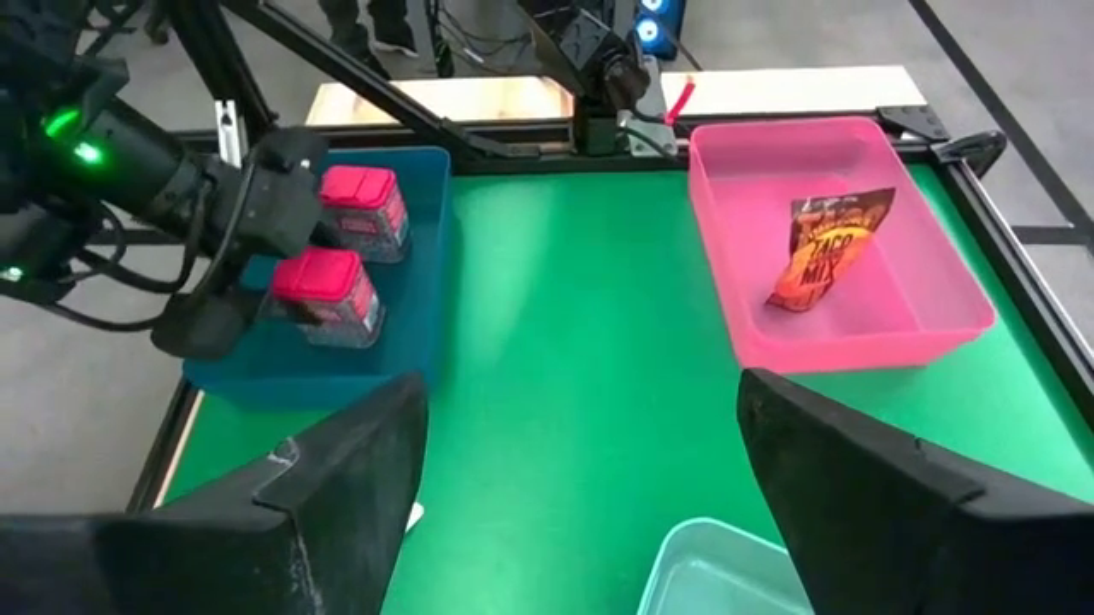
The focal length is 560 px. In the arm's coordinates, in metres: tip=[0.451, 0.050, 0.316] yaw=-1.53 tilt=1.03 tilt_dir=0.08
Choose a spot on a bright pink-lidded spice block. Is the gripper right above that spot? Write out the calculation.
Bright pink-lidded spice block: at (359, 193)
Where the gripper would land: below the picture
Gap right in the picture ≈ -0.186 m
Gap up in the picture ≈ 0.328 m
Picture right, in the arm's axes = (cos(yaw), sin(yaw)) = (cos(-1.53), sin(-1.53)) = (0.041, -0.999)
Picture up, in the arm's axes = (-sin(yaw), cos(yaw)) = (0.999, 0.041)
Move = gap right × picture right + gap up × picture up = -0.186 × (0.041, -0.999) + 0.328 × (0.999, 0.041) = (0.320, 0.199) m
Target = tip + move = (0.451, 0.050) + (0.320, 0.199) = (0.771, 0.249) m
Distance to move = √(0.320² + 0.199²) = 0.377 m
Lined up (within 0.02 m)? 0.377 ≥ 0.02, so no
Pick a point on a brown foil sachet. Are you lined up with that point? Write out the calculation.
Brown foil sachet: at (833, 221)
Where the gripper would land: below the picture
Gap right in the picture ≈ 0.201 m
Gap up in the picture ≈ 0.263 m
Picture right, in the arm's axes = (cos(yaw), sin(yaw)) = (cos(-1.53), sin(-1.53)) = (0.041, -0.999)
Picture up, in the arm's axes = (-sin(yaw), cos(yaw)) = (0.999, 0.041)
Move = gap right × picture right + gap up × picture up = 0.201 × (0.041, -0.999) + 0.263 × (0.999, 0.041) = (0.271, -0.190) m
Target = tip + move = (0.451, 0.050) + (0.271, -0.190) = (0.722, -0.140) m
Distance to move = √(0.271² + (-0.190)²) = 0.331 m
Lined up (within 0.02 m)? 0.331 ≥ 0.02, so no
